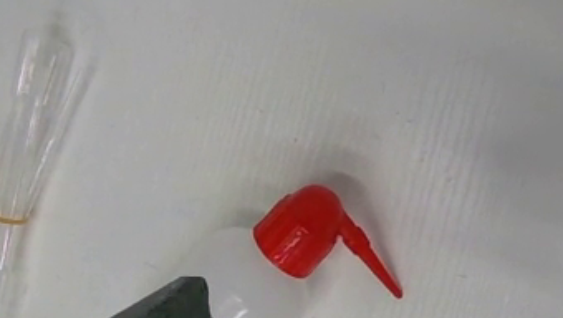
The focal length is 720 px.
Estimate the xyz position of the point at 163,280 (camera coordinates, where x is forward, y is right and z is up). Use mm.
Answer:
(401, -62, -66)

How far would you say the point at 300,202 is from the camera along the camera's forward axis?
32.6 centimetres

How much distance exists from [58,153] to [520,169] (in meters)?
0.25

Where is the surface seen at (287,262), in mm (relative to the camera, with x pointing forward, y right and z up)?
(323, 4, -46)

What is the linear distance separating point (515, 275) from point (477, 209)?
37 millimetres

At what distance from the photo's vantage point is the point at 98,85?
409mm

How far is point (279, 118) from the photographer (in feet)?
1.21

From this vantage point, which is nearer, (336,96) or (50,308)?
(336,96)

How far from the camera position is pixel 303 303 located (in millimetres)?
358

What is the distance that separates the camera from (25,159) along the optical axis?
42.8cm

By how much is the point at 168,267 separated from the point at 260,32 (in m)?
0.14

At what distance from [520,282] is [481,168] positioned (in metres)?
0.06

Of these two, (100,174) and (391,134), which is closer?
(391,134)

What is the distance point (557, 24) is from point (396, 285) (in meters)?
0.14

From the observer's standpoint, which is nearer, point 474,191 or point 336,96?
point 474,191

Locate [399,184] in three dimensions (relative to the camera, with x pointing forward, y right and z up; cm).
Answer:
(34.5, 5.8, -1.3)

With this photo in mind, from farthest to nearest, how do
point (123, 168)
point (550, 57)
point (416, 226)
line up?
1. point (123, 168)
2. point (416, 226)
3. point (550, 57)

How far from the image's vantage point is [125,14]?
399 millimetres

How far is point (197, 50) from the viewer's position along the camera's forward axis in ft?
1.26

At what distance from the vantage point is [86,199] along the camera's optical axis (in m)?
0.42

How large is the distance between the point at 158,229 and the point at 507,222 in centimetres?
18.7

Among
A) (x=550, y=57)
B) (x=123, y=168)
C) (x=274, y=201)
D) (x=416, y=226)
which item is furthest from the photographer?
(x=123, y=168)

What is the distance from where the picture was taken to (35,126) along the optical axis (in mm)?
425
